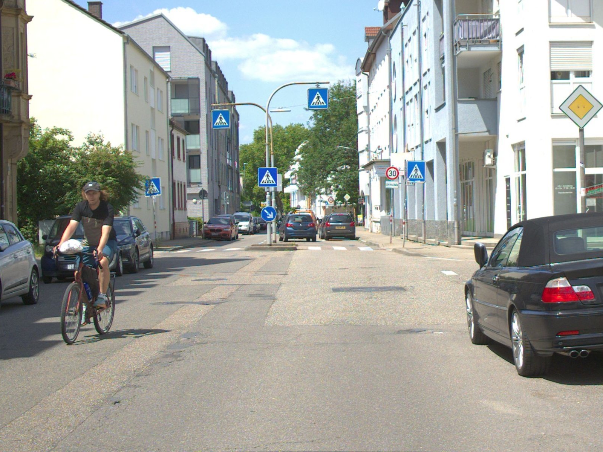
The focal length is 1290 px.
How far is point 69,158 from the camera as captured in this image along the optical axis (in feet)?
182

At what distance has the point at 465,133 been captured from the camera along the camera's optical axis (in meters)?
45.5

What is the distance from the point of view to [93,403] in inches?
391

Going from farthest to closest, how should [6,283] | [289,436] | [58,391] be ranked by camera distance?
1. [6,283]
2. [58,391]
3. [289,436]

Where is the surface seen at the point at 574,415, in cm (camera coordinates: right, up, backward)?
(197, -136, -934)

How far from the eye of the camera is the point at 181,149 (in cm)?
7706

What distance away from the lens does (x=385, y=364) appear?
1245cm

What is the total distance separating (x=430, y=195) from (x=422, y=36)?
7.25 metres

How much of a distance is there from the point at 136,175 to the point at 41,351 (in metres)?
41.4

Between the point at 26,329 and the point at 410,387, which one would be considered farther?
the point at 26,329

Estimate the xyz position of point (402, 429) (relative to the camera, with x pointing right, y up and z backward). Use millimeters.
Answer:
(687, -1379, -8812)

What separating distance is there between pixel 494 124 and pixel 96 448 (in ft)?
127

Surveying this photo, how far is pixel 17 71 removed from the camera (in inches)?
1436

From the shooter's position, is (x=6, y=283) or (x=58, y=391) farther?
(x=6, y=283)

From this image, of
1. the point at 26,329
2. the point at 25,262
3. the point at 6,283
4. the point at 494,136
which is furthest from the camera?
the point at 494,136

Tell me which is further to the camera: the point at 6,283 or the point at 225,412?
the point at 6,283

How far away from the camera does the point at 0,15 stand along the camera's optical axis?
35.2 meters

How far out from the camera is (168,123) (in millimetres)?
71230

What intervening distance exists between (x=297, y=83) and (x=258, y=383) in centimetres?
3950

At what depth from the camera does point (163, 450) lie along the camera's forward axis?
7971mm

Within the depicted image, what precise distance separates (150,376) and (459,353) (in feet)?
11.6

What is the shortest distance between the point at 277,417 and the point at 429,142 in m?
48.9

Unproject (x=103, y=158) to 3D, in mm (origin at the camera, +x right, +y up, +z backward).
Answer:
(-8321, 2820, -54209)
